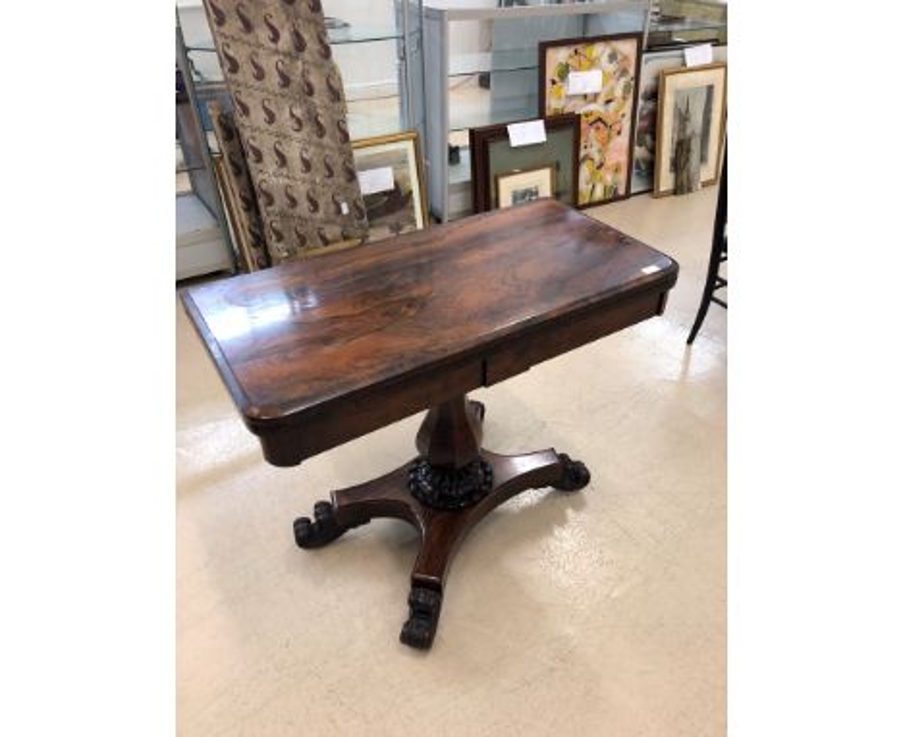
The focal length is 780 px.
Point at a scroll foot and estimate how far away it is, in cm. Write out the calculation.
Location: (319, 527)
Opposite edges: (296, 541), (334, 516)
Size in the image = √((334 - 296)² + (541 - 516)²) = 45 px
True size ≈ 11.2 cm
Depth = focal length · true size / size in the image = 780 · 11.2 / 45 = 194.1 cm
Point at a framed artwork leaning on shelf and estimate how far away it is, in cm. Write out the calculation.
Location: (597, 107)
Opposite edges: (585, 39), (608, 201)
Size in the image = √((608 - 585)² + (201 - 39)²) = 164 px
True size ≈ 70.2 cm
Depth = focal length · true size / size in the image = 780 · 70.2 / 164 = 333.9 cm
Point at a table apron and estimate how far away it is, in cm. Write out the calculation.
Location: (442, 381)
Opposite edges: (265, 450), (666, 296)
Size in the image = √((666 - 265)² + (450 - 296)²) = 430 px
True size ≈ 76.9 cm
Depth = focal length · true size / size in the image = 780 · 76.9 / 430 = 139.5 cm
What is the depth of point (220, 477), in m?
2.11
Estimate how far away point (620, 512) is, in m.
1.99
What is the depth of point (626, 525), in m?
1.95
